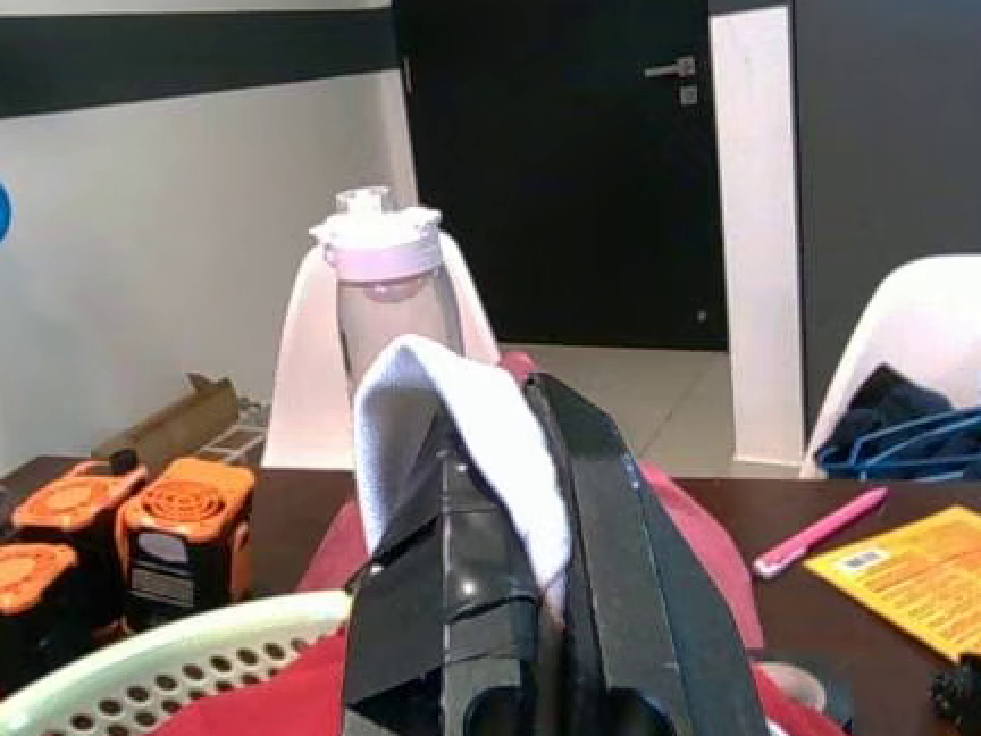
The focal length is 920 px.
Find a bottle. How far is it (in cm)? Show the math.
Position in the image: (384, 253)
Opposite edges: (338, 292), (444, 267)
Span in pixels = sqrt((444 - 338)^2 + (292 - 267)^2) = 109 px
Real span ≈ 6.3 cm
Distance from the camera = focal length * real span / span in pixels = 920 * 6.3 / 109 = 53.2 cm
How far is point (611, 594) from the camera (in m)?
0.069
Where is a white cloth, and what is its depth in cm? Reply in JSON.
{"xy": [414, 378], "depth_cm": 9.8}
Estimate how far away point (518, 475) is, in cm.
8.2
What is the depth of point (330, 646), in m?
0.325
